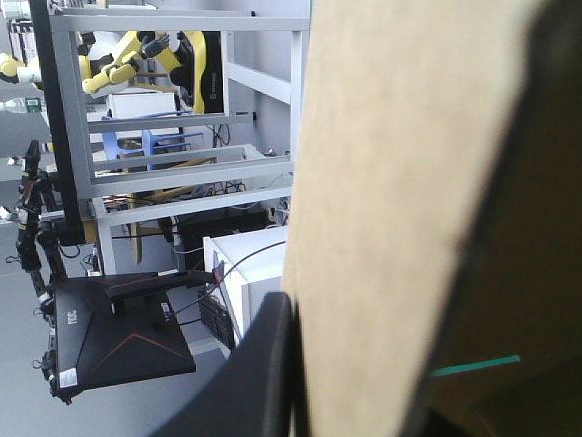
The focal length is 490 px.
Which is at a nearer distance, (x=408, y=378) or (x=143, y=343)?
(x=408, y=378)

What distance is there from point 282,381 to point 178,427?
2.0cm

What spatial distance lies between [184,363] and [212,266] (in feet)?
1.292

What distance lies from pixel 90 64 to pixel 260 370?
3.041m

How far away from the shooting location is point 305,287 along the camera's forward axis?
0.314ft

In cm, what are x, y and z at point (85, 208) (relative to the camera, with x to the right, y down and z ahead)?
(-74.5, -3.7, 181.4)

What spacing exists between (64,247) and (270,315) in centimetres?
203.5

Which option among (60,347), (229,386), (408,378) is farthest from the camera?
(60,347)

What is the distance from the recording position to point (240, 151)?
2.538 m

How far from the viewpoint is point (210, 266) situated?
5.764 ft

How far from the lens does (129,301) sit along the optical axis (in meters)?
1.673

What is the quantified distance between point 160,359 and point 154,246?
0.961m

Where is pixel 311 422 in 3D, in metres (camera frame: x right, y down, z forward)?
(0.003, 0.034, 0.084)

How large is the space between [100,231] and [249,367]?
6.151 feet

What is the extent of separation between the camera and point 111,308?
1632 millimetres

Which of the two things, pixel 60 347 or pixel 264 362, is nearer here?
pixel 264 362

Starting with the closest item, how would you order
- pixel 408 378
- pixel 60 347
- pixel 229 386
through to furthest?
pixel 408 378, pixel 229 386, pixel 60 347

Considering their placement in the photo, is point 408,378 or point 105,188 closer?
point 408,378

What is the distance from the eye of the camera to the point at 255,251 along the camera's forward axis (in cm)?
165.1

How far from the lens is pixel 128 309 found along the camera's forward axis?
5.362 feet

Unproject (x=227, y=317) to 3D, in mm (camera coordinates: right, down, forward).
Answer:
(-212, 331, 1673)

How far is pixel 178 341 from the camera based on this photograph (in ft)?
4.993

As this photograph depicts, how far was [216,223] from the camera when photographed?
2118mm
